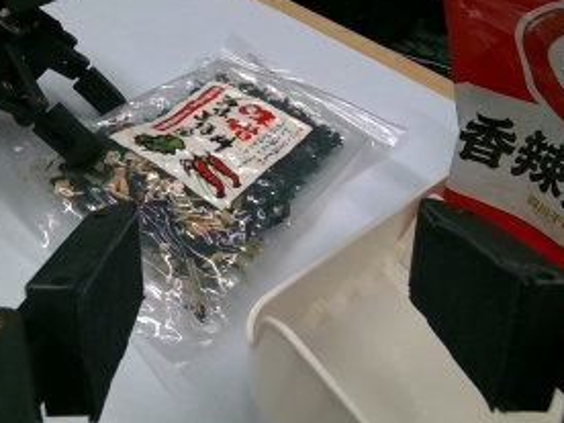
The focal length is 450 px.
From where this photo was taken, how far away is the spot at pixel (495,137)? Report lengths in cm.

Depth: 23.7 cm.

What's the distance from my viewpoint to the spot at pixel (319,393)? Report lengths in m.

Roughly 0.146 m.

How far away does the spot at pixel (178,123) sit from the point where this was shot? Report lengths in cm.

Looks like 32.7 cm.

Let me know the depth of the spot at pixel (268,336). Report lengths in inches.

It's roughly 6.2 in from the lens.

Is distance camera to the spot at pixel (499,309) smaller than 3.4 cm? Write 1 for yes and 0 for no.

0

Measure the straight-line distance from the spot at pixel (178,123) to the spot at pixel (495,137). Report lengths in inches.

Just about 8.2 in.

